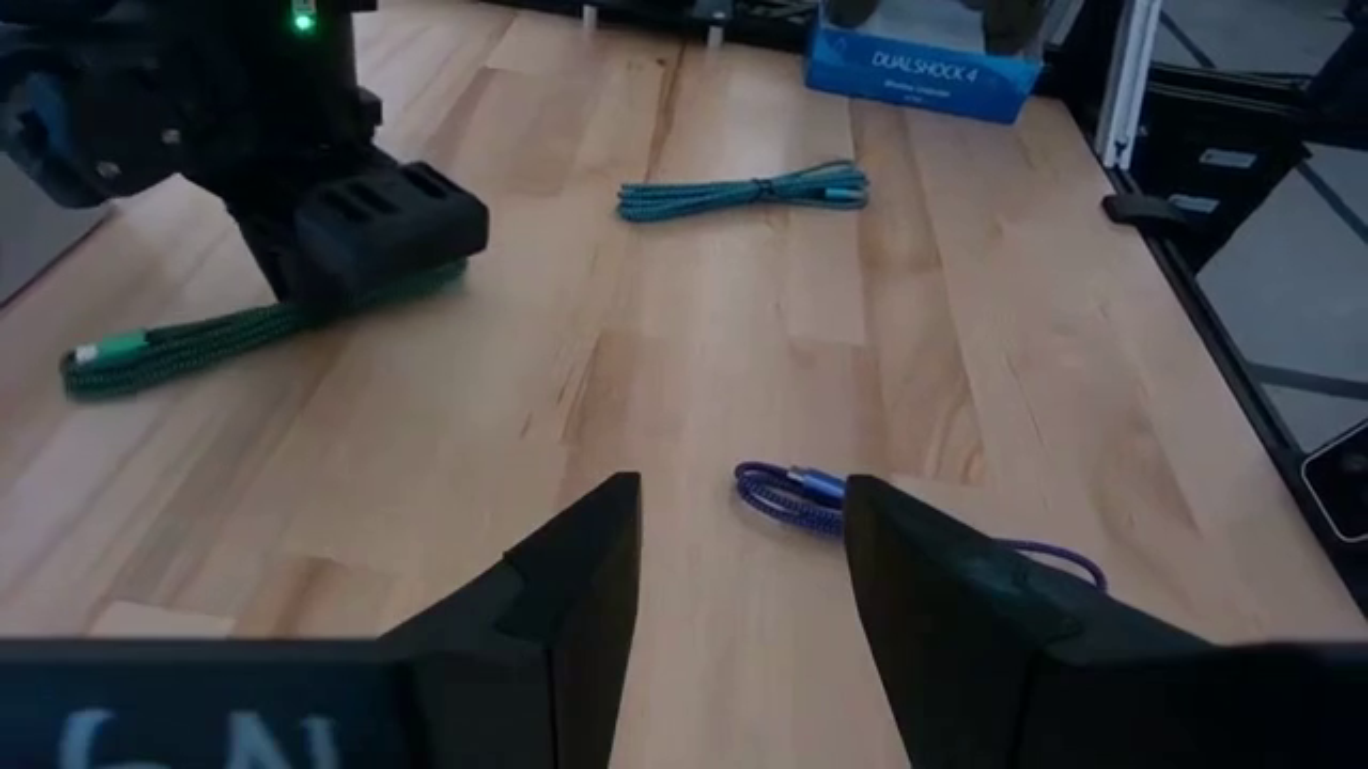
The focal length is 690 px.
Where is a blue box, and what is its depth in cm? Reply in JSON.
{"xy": [971, 84], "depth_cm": 54.5}
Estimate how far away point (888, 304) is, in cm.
38.8
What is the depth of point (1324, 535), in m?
0.311
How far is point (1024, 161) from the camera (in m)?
0.526
